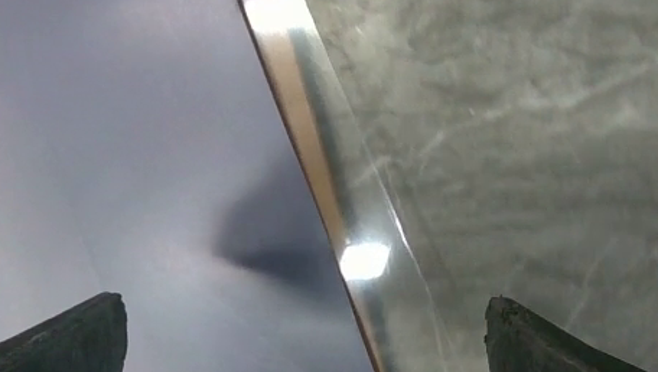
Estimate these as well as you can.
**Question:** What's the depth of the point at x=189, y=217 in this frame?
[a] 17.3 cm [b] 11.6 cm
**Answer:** [a]

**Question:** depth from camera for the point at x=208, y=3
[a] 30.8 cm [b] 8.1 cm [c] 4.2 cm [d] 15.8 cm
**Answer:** [d]

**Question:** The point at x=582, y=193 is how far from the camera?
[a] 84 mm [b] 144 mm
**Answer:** [b]

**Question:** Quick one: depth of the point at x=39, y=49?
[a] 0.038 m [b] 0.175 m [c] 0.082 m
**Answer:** [b]

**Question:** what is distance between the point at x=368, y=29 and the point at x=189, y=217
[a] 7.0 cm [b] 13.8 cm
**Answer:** [a]

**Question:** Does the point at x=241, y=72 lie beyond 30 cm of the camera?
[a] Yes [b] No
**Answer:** [b]

